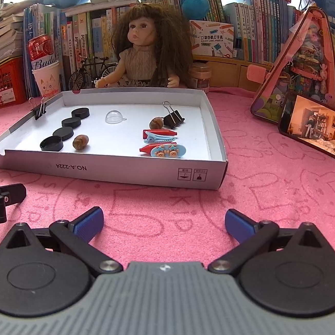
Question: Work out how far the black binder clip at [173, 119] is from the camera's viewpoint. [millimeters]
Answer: About 285 mm from the camera.

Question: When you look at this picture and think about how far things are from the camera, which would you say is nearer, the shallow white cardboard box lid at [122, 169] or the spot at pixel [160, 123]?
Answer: Pretty sure it's the shallow white cardboard box lid at [122, 169].

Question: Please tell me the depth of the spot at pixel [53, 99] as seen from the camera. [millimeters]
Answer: Roughly 326 mm from the viewpoint.

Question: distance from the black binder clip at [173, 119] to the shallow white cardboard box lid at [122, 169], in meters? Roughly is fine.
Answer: My estimate is 0.14 m.

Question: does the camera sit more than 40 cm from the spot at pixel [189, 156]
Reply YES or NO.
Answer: NO

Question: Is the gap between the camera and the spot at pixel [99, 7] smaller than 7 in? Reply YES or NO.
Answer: NO

